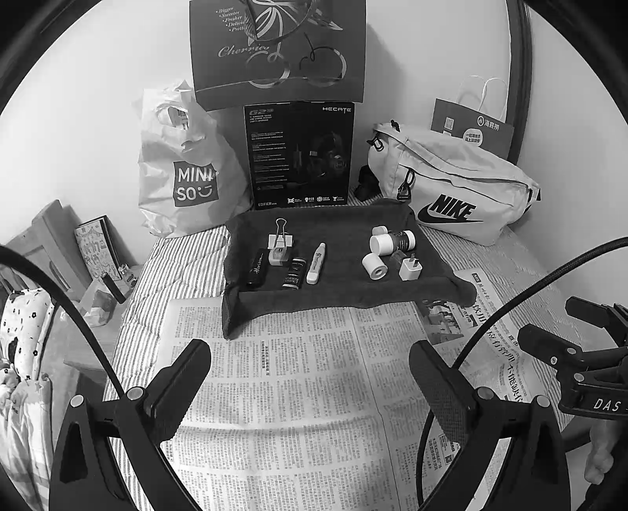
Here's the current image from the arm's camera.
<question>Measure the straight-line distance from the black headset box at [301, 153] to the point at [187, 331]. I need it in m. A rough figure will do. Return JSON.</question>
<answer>{"answer_m": 0.38}</answer>
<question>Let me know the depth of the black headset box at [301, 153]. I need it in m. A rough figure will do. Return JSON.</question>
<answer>{"answer_m": 0.44}</answer>
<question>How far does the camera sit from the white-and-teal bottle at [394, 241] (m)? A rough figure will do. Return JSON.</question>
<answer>{"answer_m": 0.38}</answer>
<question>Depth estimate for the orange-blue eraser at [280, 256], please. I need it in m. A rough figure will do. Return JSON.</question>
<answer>{"answer_m": 0.37}</answer>
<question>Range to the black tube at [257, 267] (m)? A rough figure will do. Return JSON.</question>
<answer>{"answer_m": 0.37}</answer>
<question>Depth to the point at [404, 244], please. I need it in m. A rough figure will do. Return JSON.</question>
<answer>{"answer_m": 0.38}</answer>
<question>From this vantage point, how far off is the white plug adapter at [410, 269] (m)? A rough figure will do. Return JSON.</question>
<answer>{"answer_m": 0.34}</answer>
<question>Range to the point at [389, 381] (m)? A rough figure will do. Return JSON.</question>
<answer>{"answer_m": 0.25}</answer>
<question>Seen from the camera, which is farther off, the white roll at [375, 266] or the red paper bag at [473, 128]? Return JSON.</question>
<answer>{"answer": "red paper bag"}</answer>
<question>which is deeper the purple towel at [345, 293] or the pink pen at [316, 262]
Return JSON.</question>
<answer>{"answer": "pink pen"}</answer>
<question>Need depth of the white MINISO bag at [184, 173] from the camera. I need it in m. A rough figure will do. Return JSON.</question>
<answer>{"answer_m": 0.36}</answer>
